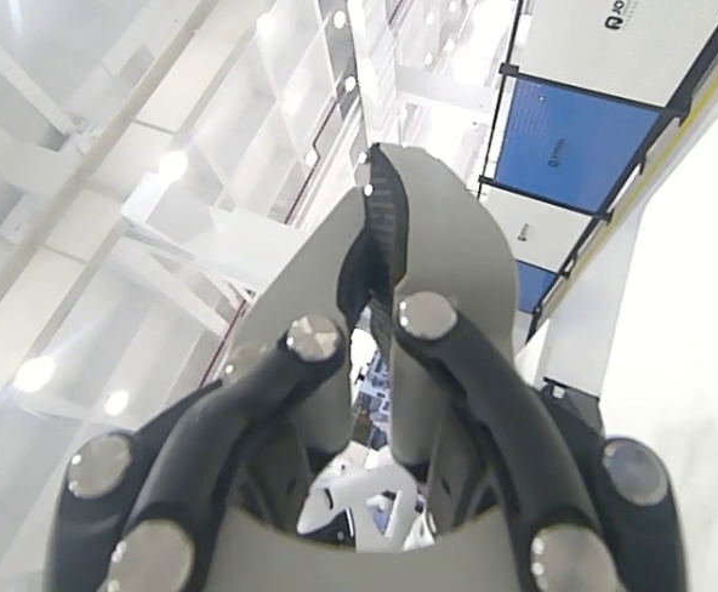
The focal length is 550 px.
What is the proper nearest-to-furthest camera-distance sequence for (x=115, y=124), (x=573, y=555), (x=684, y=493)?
(x=573, y=555), (x=684, y=493), (x=115, y=124)

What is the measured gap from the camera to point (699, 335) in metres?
0.49

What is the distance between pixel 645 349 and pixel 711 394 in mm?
182

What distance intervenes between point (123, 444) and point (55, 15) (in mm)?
3725

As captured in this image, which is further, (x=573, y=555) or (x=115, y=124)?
(x=115, y=124)

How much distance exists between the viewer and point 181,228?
12.172 ft

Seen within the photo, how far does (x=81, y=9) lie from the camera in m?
3.06

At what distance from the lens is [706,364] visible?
47.1 centimetres

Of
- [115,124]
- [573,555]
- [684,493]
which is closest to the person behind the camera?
[573,555]

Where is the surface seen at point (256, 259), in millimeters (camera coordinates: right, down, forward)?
(-678, -298, 3771)

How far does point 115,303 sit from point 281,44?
2398 mm

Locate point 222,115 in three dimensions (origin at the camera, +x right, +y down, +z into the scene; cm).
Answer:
(-106.3, -144.4, 414.2)

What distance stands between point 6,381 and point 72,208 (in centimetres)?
101.1

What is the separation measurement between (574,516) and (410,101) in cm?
608.1

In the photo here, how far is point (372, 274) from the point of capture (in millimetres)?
116

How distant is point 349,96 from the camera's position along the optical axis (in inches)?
215.78

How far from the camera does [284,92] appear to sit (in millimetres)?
4619

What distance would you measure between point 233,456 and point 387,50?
586.0 centimetres

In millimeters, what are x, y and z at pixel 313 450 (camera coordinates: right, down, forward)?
(-7, 23, 94)

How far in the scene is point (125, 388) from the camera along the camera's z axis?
4.51m

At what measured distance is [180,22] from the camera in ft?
11.88
